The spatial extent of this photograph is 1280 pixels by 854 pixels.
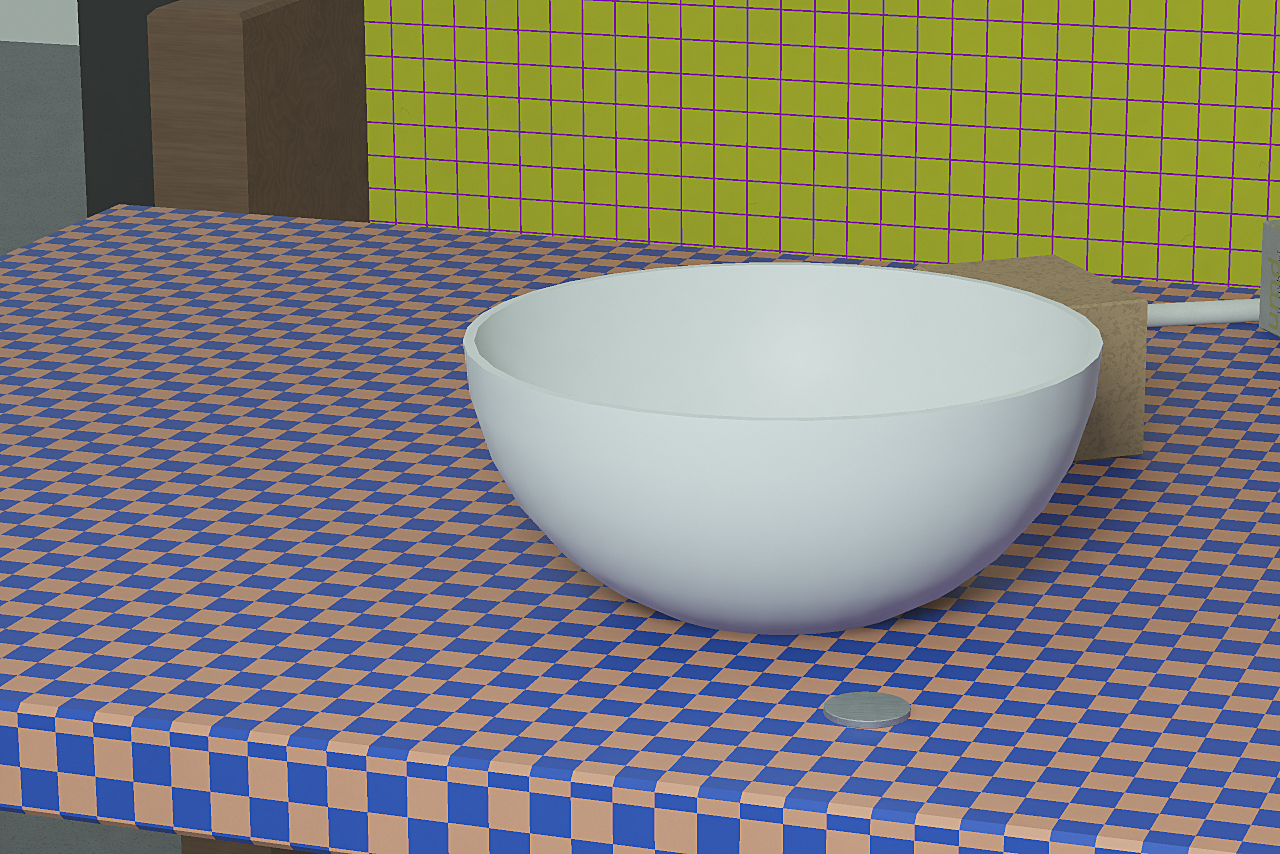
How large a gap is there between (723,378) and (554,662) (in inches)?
5.72

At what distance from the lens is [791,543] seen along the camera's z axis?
94.0 cm

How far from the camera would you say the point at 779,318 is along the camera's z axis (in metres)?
1.086

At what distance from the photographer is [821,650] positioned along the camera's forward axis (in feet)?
3.202

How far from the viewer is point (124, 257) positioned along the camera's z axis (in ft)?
4.644

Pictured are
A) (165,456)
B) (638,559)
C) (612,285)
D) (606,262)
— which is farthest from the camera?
(606,262)

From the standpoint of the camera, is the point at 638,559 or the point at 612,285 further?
the point at 612,285

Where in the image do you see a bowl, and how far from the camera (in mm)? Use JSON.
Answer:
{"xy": [782, 483], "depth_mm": 929}

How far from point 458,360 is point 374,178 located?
51.8 centimetres

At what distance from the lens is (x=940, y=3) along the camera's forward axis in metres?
1.655

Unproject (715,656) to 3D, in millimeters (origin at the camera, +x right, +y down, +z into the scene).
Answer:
(20, 60, 972)

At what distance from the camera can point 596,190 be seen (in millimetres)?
1733

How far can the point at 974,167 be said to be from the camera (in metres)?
1.669

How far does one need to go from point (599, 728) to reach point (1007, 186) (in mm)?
786

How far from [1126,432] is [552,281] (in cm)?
29.7

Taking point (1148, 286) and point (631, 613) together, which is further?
point (1148, 286)

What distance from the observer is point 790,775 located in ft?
2.917

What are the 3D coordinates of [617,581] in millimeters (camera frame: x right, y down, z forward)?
(-6, 40, 978)
